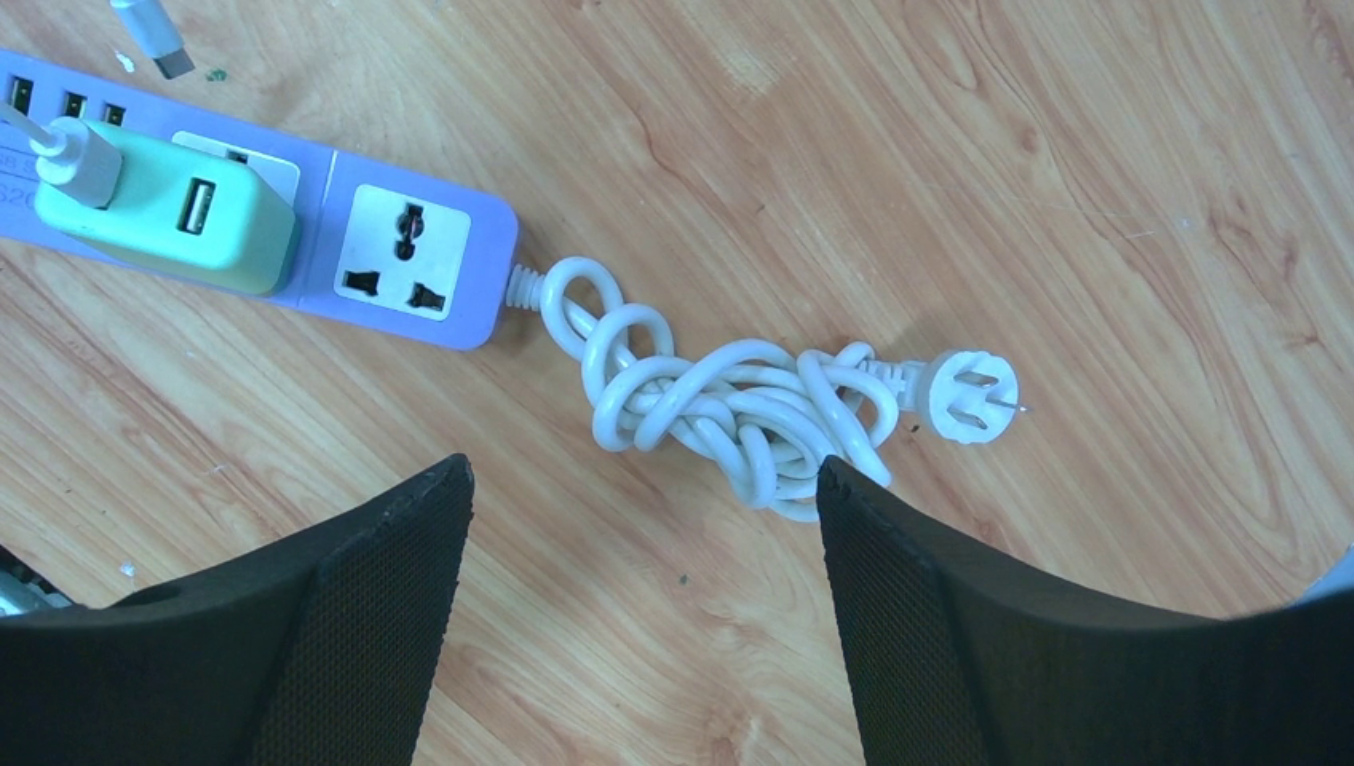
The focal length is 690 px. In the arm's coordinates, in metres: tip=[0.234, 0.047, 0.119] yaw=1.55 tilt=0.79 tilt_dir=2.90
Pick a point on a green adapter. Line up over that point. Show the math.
Green adapter: pixel (195, 222)
Spot straight below the gripper: (605, 421)
Offset right in the picture: about -0.096 m
Offset up in the picture: about 0.054 m
Picture right, in the arm's axes = (cos(yaw), sin(yaw)) = (cos(1.55), sin(1.55)) = (0.021, 1.000)
Picture up, in the arm's axes = (-sin(yaw), cos(yaw)) = (-1.000, 0.021)
Move = offset right * picture right + offset up * picture up = -0.096 * (0.021, 1.000) + 0.054 * (-1.000, 0.021) = (-0.056, -0.095) m
Target = tip + move = (0.234, 0.047) + (-0.056, -0.095) = (0.178, -0.048) m
Distance to move = sqrt((-0.056)^2 + (-0.095)^2) = 0.110 m
Already lined up (within 0.02 m)? 0.110 >= 0.02, so no
